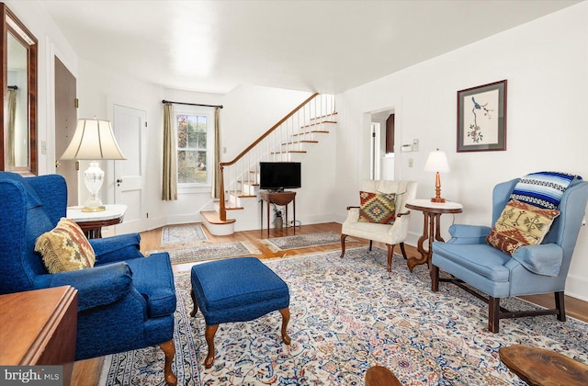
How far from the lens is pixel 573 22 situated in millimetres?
2549

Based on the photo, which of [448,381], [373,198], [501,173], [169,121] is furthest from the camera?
[169,121]

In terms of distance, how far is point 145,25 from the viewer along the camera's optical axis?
117 inches

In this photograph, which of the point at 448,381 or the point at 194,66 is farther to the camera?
the point at 194,66

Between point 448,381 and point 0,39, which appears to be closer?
point 448,381

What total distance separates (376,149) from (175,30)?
497 centimetres

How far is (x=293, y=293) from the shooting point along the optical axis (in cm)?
265

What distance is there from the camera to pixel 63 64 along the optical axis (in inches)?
130

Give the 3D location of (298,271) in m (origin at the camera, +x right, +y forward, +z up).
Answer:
(0.04, 3.20, -0.83)

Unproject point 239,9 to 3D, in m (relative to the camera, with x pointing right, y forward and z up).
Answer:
(-0.48, 2.65, 1.59)

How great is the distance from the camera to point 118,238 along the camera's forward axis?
214cm

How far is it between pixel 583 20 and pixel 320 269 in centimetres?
315

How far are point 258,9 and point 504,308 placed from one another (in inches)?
125

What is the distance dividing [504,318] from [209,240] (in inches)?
144

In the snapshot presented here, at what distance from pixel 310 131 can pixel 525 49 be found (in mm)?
3670

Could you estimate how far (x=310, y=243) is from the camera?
437cm

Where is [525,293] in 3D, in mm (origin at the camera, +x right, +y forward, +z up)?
(1580, 2072, -685)

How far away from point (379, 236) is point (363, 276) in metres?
0.49

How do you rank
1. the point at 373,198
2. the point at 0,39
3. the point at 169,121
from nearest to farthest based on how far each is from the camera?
the point at 0,39 → the point at 373,198 → the point at 169,121

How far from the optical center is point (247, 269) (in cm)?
200

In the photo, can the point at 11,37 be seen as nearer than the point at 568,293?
Yes

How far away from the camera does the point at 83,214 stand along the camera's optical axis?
2398mm

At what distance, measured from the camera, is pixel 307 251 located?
13.0ft
